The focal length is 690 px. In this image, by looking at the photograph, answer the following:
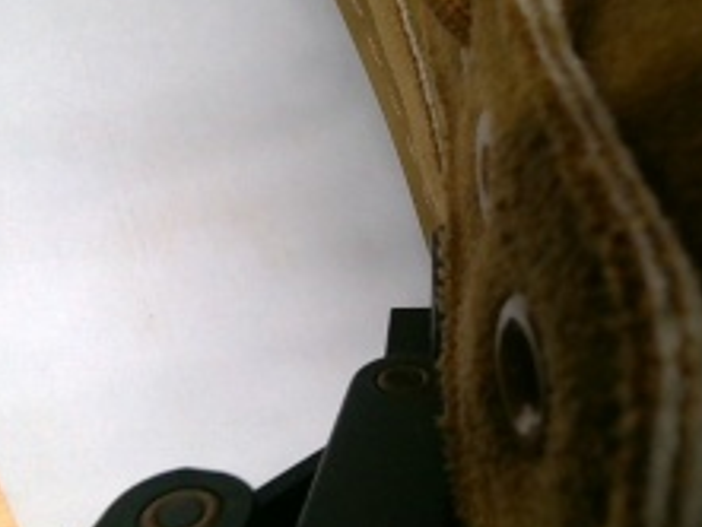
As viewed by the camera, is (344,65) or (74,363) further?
(74,363)

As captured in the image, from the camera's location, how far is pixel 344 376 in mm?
194

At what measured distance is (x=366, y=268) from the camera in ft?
0.610

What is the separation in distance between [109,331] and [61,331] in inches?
0.49

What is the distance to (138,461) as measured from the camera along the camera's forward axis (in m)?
0.206

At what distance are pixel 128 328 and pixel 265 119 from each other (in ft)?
0.224

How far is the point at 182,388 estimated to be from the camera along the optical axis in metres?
0.199

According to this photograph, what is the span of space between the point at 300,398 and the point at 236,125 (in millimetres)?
76

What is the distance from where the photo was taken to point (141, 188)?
18.5 cm

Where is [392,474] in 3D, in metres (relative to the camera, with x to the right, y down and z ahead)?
(0.005, 0.022, 0.073)

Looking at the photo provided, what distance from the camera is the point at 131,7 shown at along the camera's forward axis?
173 mm

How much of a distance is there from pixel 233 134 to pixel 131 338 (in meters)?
0.063

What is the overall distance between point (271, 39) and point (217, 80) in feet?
0.056

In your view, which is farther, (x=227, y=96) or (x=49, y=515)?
(x=49, y=515)

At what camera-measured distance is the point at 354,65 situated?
0.173 meters

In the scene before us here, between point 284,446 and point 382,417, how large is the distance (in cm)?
12.6

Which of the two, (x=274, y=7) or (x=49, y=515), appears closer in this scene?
(x=274, y=7)

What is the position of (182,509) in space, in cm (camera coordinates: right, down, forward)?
(-1.7, 2.5, 7.3)

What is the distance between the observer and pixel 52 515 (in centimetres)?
21.4

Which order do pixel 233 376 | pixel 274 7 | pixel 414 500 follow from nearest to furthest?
1. pixel 414 500
2. pixel 274 7
3. pixel 233 376

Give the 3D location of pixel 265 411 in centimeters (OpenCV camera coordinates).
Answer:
(-2.3, 4.1, 19.9)

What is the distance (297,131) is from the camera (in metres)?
0.178

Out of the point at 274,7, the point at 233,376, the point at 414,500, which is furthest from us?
the point at 233,376
